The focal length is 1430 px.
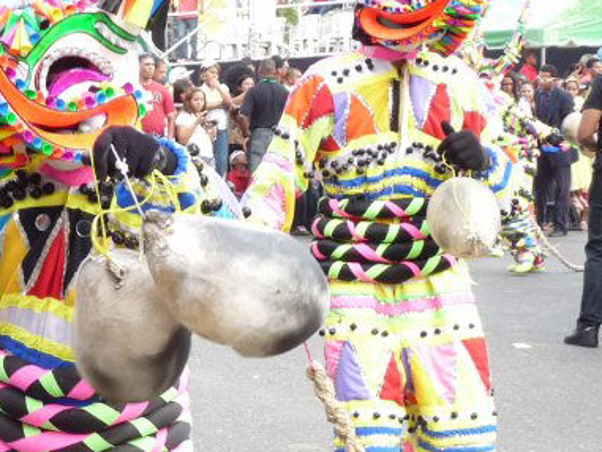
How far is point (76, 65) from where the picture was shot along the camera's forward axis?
107 inches

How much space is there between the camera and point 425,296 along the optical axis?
424cm

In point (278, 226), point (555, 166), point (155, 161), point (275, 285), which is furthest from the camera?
point (555, 166)

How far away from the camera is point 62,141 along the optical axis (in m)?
2.65

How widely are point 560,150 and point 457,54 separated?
12.3m

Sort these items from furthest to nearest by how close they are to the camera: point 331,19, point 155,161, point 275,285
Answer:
point 331,19
point 155,161
point 275,285

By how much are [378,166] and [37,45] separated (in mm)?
1744

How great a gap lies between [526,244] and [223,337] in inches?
462

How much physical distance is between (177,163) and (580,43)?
18.8 metres

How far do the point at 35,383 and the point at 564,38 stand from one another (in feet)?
61.7

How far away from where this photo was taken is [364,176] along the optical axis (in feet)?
14.0

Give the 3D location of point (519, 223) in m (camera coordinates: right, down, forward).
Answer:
(1.98, -0.02, 13.21)

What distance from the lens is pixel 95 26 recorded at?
2699 millimetres

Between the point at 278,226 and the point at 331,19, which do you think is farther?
the point at 331,19

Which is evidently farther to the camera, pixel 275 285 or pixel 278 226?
pixel 278 226

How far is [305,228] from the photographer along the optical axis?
643 inches

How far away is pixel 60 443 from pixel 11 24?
31.8 inches

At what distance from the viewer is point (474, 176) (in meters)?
4.30

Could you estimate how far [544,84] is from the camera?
18081 millimetres

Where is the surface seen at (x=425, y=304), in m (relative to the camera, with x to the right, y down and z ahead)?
(0.36, 0.23, 4.23)

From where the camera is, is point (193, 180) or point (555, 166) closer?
point (193, 180)

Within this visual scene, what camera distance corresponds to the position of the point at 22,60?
2.69 metres

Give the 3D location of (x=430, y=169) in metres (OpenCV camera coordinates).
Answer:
(0.38, -0.17, 4.27)
